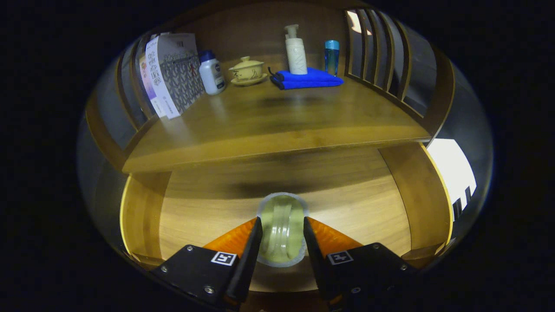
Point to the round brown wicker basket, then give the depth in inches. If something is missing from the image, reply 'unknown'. unknown
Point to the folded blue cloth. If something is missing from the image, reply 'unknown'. (308, 79)
